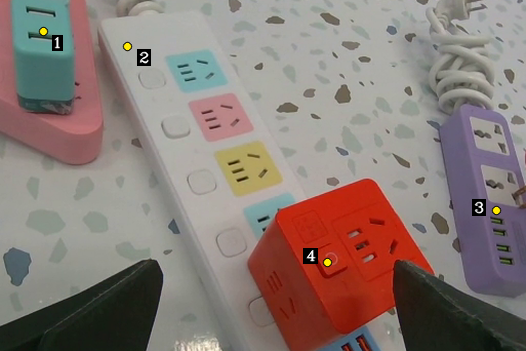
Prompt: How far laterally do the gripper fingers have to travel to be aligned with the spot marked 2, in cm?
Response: 10.5 left

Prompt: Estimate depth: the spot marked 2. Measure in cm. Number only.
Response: 26.8

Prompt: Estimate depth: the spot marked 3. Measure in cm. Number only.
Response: 29.6

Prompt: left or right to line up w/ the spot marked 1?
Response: left

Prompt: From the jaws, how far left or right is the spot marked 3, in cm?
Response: 15.7 right

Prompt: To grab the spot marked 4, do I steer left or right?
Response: right

